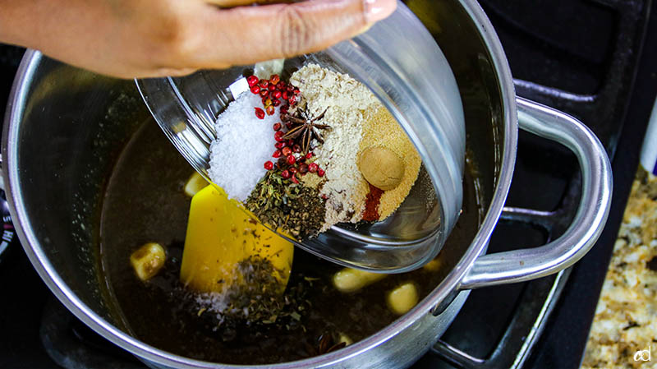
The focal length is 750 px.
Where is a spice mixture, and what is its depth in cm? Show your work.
Location: (314, 152)
Edges: (218, 136), (419, 170)
Size in the image = sqrt((419 - 218)^2 + (170 - 136)^2) = 204 px
Real size ≈ 10.1 cm
Depth = focal length * real size / size in the image = 750 * 10.1 / 204 = 37.1 cm
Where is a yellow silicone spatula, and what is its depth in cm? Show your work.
Location: (227, 243)
Edges: (187, 231), (291, 264)
Size in the image = sqrt((291 - 187)^2 + (264 - 231)^2) = 109 px
Real size ≈ 5.7 cm
Depth = focal length * real size / size in the image = 750 * 5.7 / 109 = 39.2 cm
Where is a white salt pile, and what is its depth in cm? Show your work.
Location: (241, 146)
Edges: (232, 198), (252, 94)
Size in the image = sqrt((252 - 232)^2 + (198 - 94)^2) = 106 px
Real size ≈ 5.4 cm
Depth = focal length * real size / size in the image = 750 * 5.4 / 106 = 38.2 cm
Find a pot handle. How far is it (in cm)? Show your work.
Location: (583, 215)
Edges: (522, 281), (586, 126)
Size in the image = sqrt((586 - 522)^2 + (281 - 126)^2) = 168 px
Real size ≈ 6.9 cm
Depth = focal length * real size / size in the image = 750 * 6.9 / 168 = 30.8 cm
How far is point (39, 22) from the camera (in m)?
0.276
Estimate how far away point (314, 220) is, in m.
0.375
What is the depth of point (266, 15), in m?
0.249
